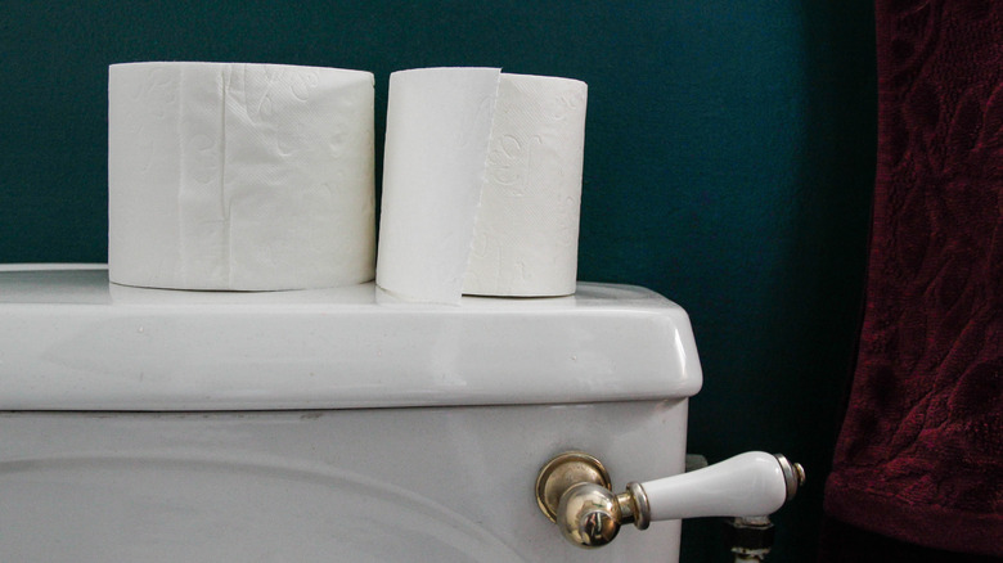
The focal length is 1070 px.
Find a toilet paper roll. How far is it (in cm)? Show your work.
Location: (239, 176)
Edges: (108, 166), (373, 184)
Span in pixels = √((373 − 108)² + (184 − 166)²) = 266 px
Real span ≈ 12.2 cm
Distance = focal length × real span / span in pixels = 1070 × 12.2 / 266 = 49.1 cm
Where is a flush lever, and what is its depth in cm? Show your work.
Location: (660, 498)
Edges: (539, 503), (804, 480)
Span in pixels = √((804 − 539)² + (503 − 480)²) = 266 px
Real span ≈ 10.8 cm
Distance = focal length × real span / span in pixels = 1070 × 10.8 / 266 = 43.4 cm
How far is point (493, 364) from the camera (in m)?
0.450
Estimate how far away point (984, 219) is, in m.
0.533
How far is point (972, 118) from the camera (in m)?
0.535
